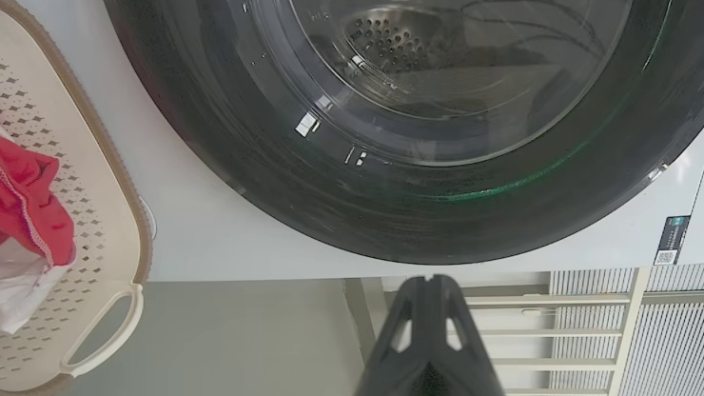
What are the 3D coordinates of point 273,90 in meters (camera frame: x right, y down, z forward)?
(-0.065, -0.092, 0.418)

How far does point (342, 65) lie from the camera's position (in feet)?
1.415

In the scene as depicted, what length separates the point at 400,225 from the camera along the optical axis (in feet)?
1.421

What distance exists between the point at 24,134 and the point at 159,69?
168mm

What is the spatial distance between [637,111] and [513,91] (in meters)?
0.104

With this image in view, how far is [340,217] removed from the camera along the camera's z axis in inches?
17.25

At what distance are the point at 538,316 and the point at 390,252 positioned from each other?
1457 mm

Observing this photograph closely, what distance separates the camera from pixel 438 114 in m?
0.427

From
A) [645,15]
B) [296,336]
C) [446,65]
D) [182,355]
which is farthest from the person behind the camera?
[296,336]

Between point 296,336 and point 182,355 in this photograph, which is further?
point 296,336

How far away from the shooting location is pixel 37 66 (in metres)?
0.429

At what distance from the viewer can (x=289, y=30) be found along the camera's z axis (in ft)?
1.391

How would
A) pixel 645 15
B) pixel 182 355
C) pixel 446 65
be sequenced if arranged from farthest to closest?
pixel 182 355 > pixel 446 65 > pixel 645 15

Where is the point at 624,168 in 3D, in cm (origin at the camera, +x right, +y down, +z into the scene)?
(22.7, -2.4, 35.9)

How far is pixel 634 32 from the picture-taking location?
32.4cm

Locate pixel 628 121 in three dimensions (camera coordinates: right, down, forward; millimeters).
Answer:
(222, -62, 346)

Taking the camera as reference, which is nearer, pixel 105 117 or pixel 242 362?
pixel 105 117

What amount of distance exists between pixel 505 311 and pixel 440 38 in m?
1.485

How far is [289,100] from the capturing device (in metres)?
0.429

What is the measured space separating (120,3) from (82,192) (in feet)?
0.681

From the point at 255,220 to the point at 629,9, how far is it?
39.9 centimetres

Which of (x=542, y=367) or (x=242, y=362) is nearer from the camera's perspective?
(x=242, y=362)

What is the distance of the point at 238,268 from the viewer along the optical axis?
1.836 ft
